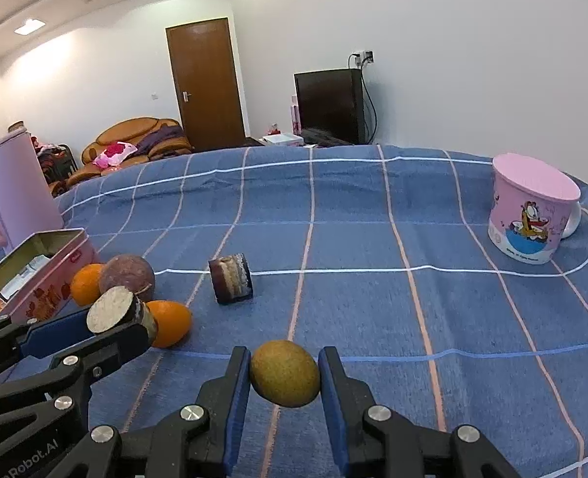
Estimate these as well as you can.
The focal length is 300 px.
**I'd like the distance from the camera to the small yellow-brown oval fruit located at (284, 373). (Unit: metres)**
about 0.099 meters

**Measured from the camera, is pixel (184, 275) farther than the blue checked cloth located at (376, 283)? Yes or no?**
yes

**Distance of the small yellow-brown oval fruit located at (284, 373) relative to the blue checked cloth located at (376, 283) in metres?**
about 0.146 meters

**Report the point-to-point distance between pixel (424, 98) and pixel (108, 47). (Unit: metres)**
about 4.057 meters

**What's the depth of pixel (424, 98) in this frame in metres?**
about 1.149 meters

**I'm wondering how far pixel (391, 411) is from pixel (508, 435). (Unit: metres)**
about 0.105 meters

**Work out how far pixel (140, 280) is from pixel (184, 275). (Unit: metres)**
about 0.053 meters

**From the camera's point of view, which is nearer: pixel (140, 280) or pixel (391, 411)?**
pixel (391, 411)

